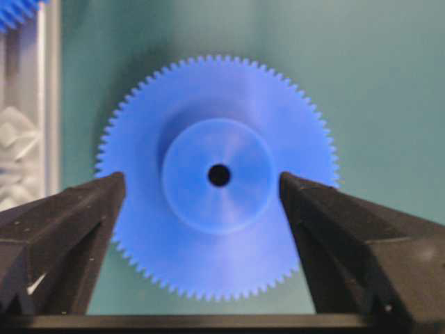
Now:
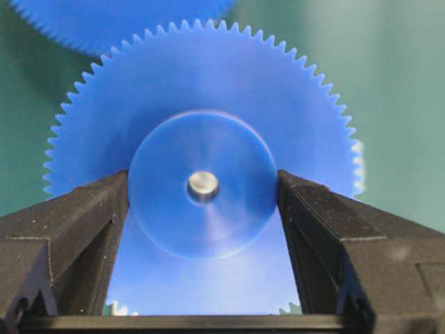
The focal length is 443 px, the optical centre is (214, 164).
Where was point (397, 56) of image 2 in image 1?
[272, 30]
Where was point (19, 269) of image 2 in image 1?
on the gripper
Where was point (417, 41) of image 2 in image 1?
[295, 13]
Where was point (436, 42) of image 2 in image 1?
[316, 14]
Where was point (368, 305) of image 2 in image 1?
on the gripper
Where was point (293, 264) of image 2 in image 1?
moved
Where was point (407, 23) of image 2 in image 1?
out of view
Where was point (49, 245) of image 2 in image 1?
on the gripper
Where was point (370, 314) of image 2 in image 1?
on the gripper
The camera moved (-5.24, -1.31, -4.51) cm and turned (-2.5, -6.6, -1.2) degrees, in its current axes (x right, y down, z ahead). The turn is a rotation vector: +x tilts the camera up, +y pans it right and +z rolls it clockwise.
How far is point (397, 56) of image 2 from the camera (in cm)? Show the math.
Match in image 1: (272, 30)
Lens distortion: small
Without the rotation = (272, 30) rotated by (2.5, 6.6, 1.2) degrees = (329, 7)
Shift in x = 329 − 397 = -68 px
Pixels from centre = 329 − 214 = 115 px
Depth = (focal length × move right − pixels from centre × move ahead) / shift = (443 × (-5.24) − 115 × (-4.51)) / (-68) = (-2321.32 − (-518.65)) / (-68) = -1802.67 / (-68) = 26.5 cm
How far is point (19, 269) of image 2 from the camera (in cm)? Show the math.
Match in image 1: it moves with the camera, so can't triangulate
Depth by eye ≈ 8.8 cm
